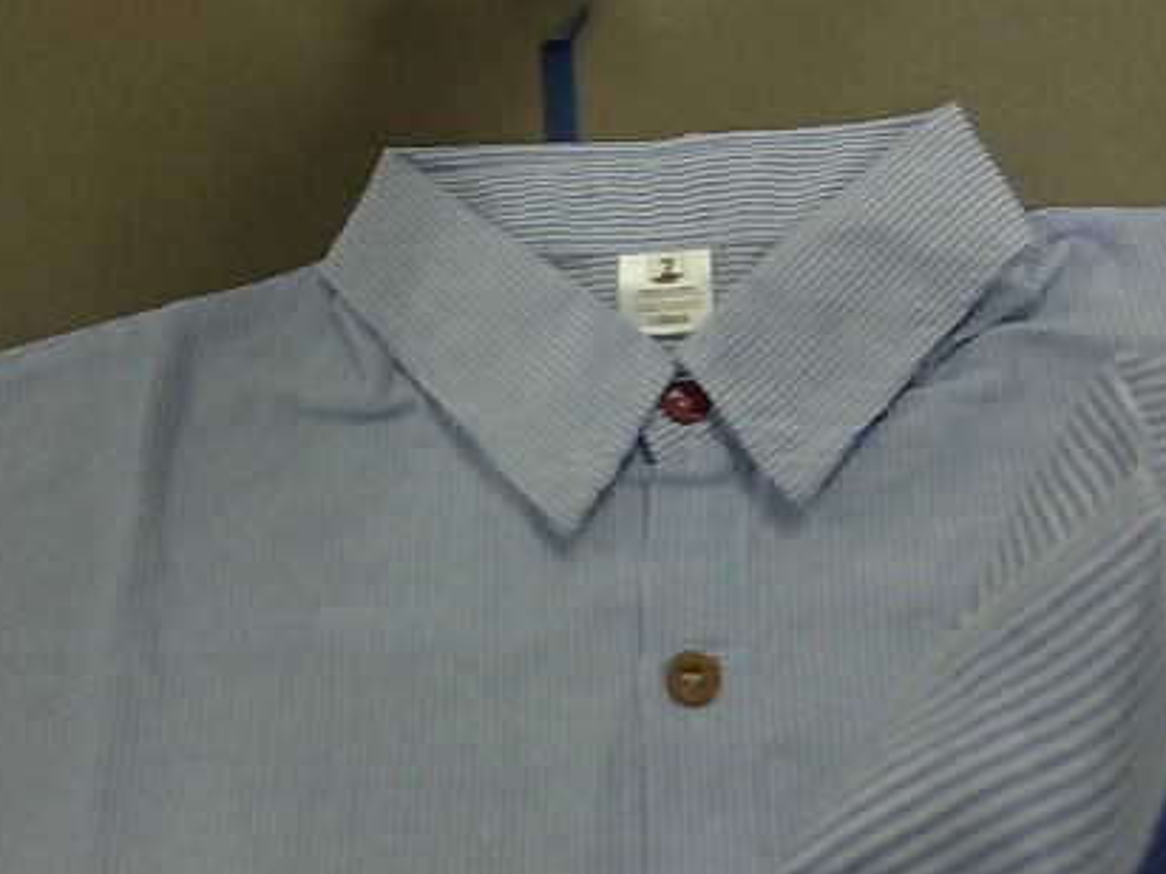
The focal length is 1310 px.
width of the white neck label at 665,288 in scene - 1.0 inches
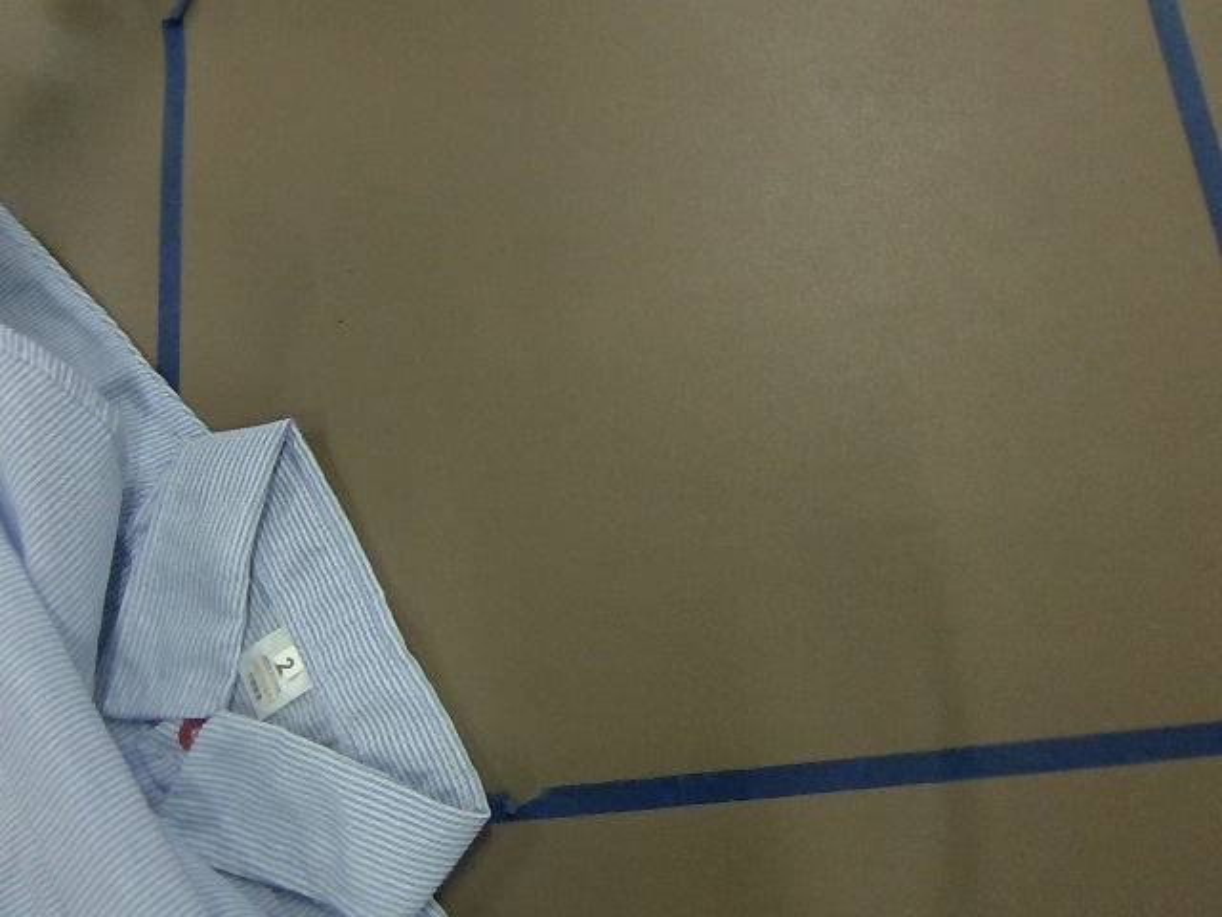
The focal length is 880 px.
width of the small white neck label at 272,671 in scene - 0.9 inches
